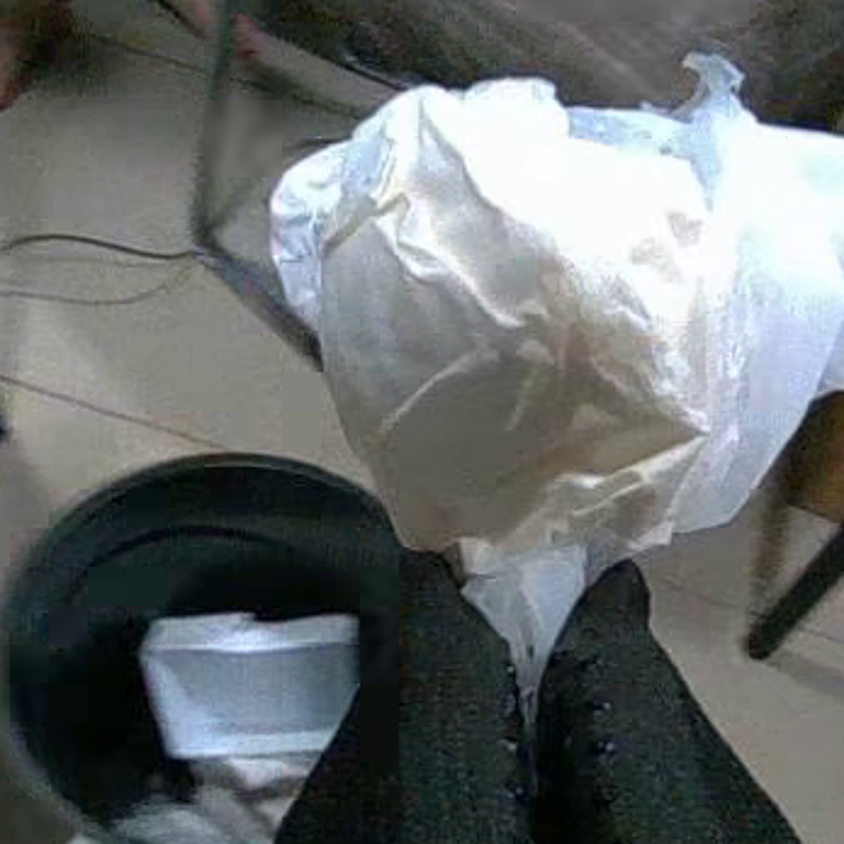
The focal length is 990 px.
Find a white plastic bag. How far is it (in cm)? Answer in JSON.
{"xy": [580, 314], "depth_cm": 7.7}
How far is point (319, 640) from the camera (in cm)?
62.8
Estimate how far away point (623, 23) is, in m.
0.579
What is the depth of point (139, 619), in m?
0.644
